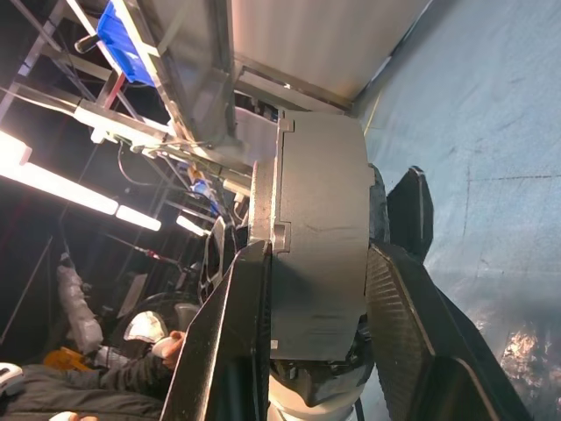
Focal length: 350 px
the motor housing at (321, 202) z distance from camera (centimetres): 9.5
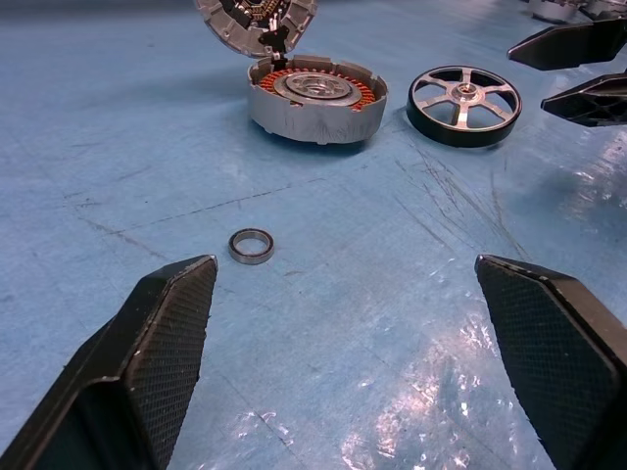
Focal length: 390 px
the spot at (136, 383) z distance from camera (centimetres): 6.2
